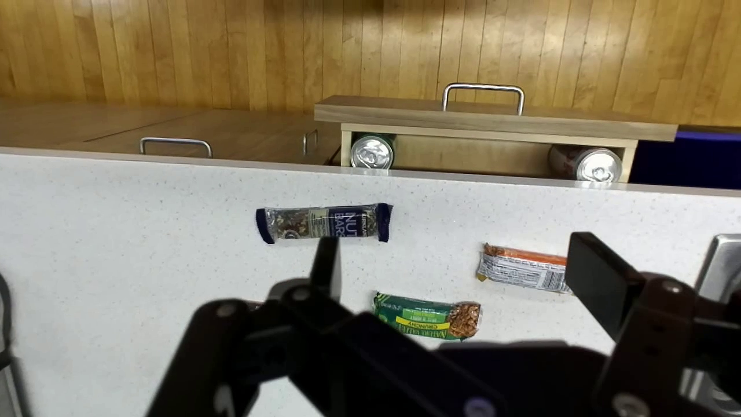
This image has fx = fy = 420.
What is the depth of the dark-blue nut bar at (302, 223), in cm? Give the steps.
Actual size ≈ 16.2 cm
Endpoints: (256, 224), (389, 222)
Apparent size = √((389 - 256)² + (224 - 222)²) = 133 px
Depth = focal length · actual size / apparent size = 420 · 16.2 / 133 = 51.2 cm
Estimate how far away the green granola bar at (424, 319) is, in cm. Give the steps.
Actual size ≈ 4.3 cm
Endpoints: (423, 336), (427, 300)
Apparent size = √((427 - 423)² + (336 - 300)²) = 36 px
Depth = focal length · actual size / apparent size = 420 · 4.3 / 36 = 50.2 cm
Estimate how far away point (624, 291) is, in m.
0.123
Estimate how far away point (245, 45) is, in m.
1.268
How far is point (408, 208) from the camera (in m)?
0.498
